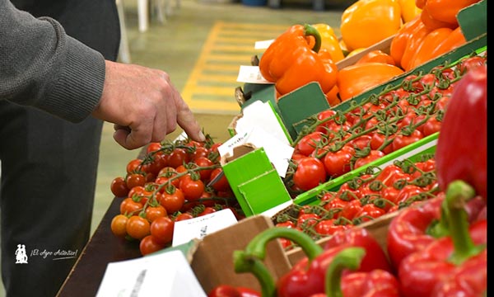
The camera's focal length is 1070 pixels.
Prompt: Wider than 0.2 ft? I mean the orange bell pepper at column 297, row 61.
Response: Yes

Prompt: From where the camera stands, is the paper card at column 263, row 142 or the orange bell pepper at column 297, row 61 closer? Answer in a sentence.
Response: The paper card is closer to the camera.

